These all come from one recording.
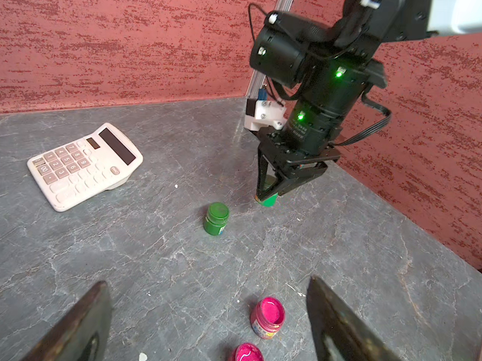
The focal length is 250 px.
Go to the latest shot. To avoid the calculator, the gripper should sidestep right.
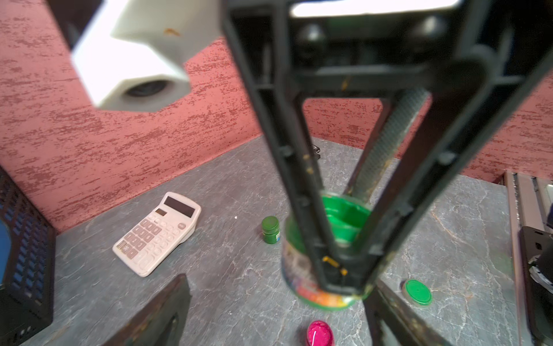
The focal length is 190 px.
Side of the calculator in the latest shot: left.
